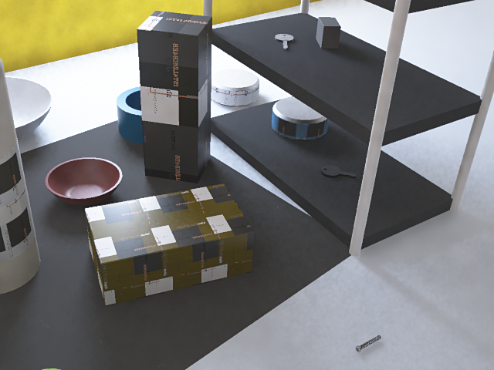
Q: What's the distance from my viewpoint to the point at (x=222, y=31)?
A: The camera is 84.5 cm from the point at (x=222, y=31).
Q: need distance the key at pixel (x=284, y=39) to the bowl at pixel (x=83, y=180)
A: Around 33.0 cm, point to point.
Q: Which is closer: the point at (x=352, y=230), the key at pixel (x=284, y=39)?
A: The point at (x=352, y=230) is nearer the lens.
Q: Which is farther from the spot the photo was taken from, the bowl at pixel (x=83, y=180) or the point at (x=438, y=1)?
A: The bowl at pixel (x=83, y=180).
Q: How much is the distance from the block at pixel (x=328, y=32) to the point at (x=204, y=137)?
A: 21.5 cm
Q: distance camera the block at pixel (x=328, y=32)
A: I'd say 79.7 cm.
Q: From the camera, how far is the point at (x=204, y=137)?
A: 81.3 cm.
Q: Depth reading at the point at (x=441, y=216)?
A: Somewhere near 77.6 cm.
